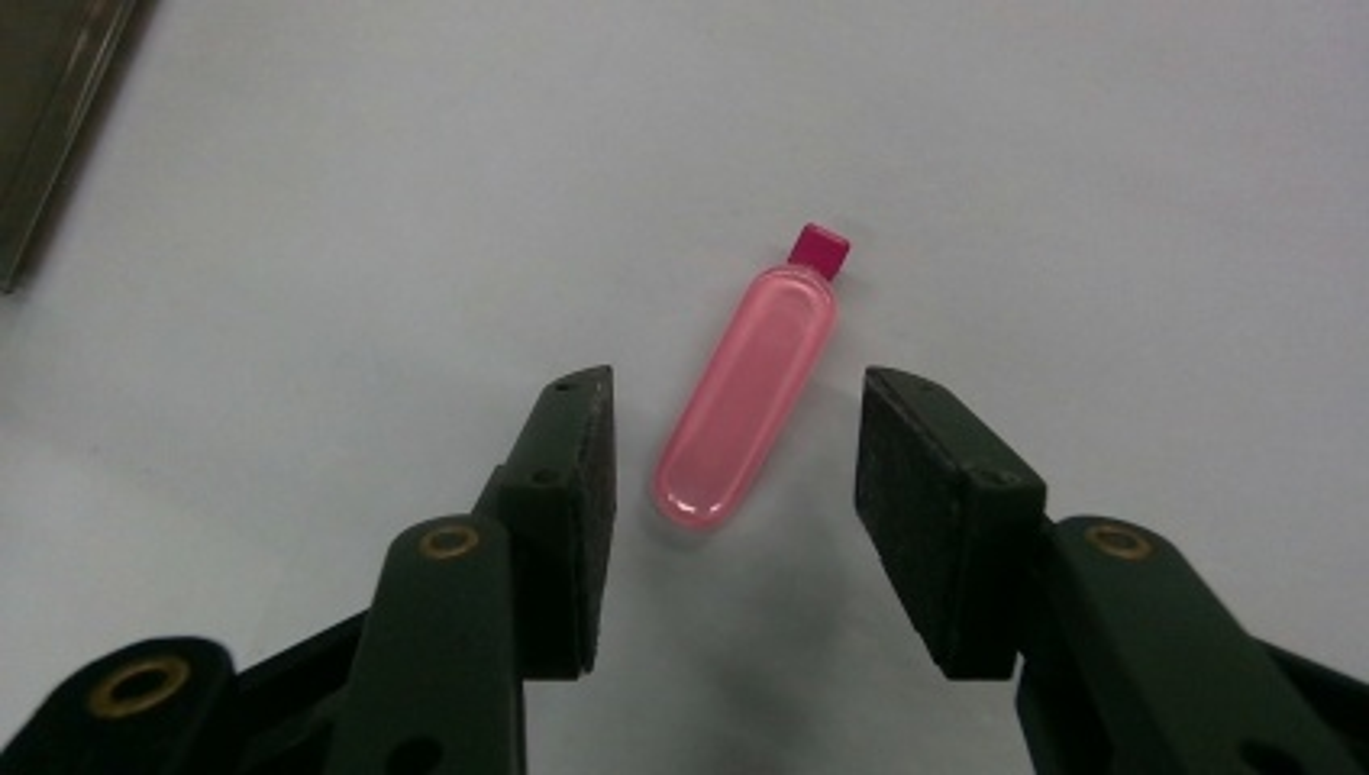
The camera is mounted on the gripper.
how long the small pink bottle at 747,395 is? No need to be exact.
53 mm.

Set the gripper width for the small pink bottle at 747,395: how wide is it? No need to be exact.
15 mm.

